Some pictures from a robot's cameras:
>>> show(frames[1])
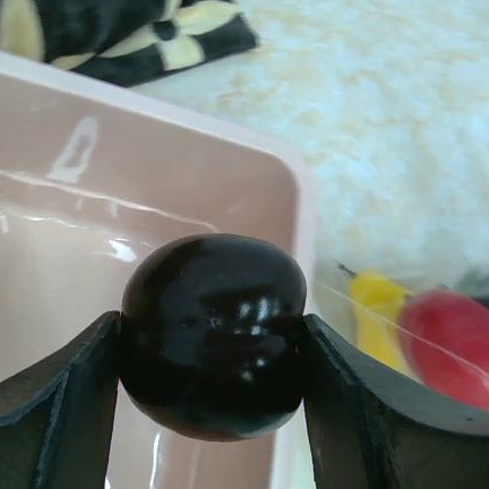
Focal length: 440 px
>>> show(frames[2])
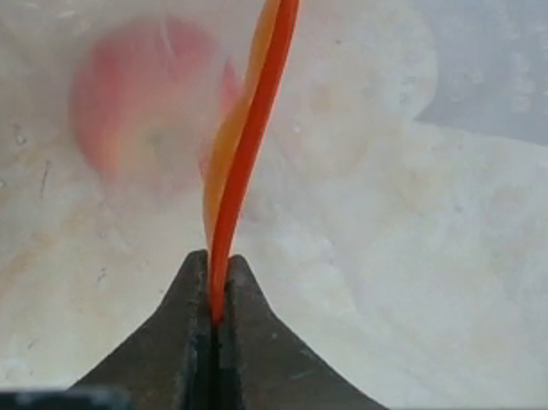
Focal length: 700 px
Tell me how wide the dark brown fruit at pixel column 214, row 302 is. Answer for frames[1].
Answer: Maybe 51 millimeters.
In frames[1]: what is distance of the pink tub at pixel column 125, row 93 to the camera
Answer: 228 millimeters.
